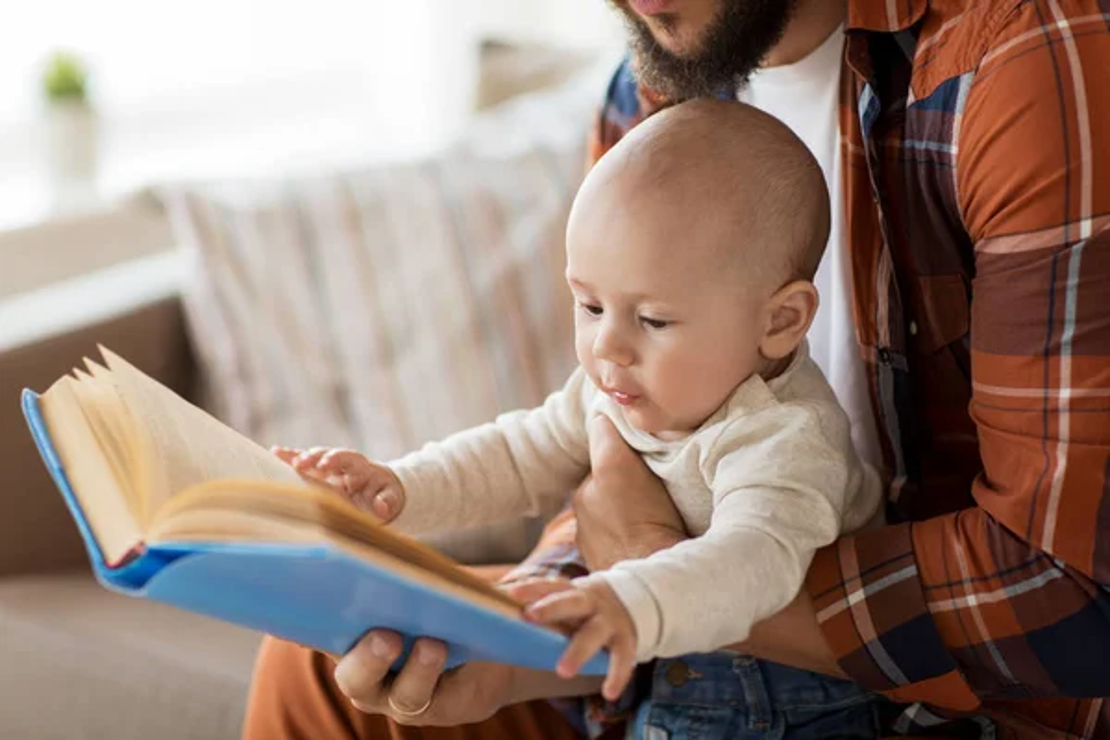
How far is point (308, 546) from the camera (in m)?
0.997
